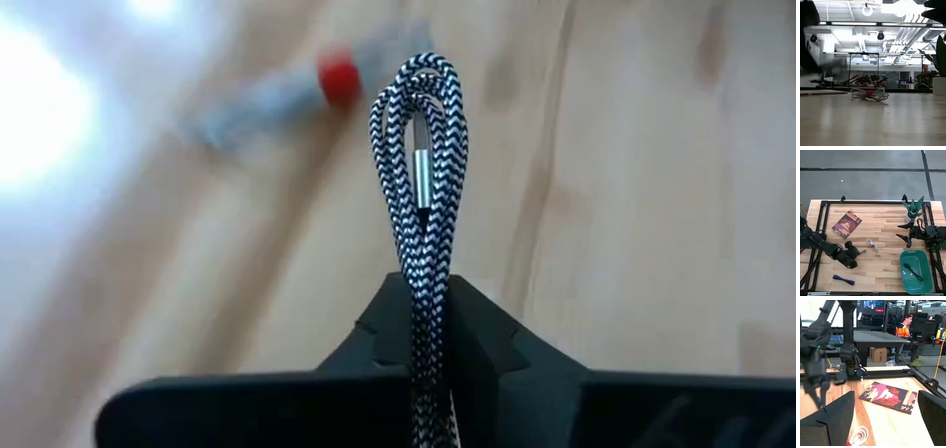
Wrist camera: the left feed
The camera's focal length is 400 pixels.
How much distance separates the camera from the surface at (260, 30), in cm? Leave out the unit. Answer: 24.0
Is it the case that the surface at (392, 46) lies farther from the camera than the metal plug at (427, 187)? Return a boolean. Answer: True
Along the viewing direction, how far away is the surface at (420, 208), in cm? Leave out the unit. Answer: 9.6
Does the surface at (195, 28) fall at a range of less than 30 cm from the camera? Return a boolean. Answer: True
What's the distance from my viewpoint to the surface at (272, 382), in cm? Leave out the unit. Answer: 3.6
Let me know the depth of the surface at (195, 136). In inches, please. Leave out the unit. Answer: 8.1
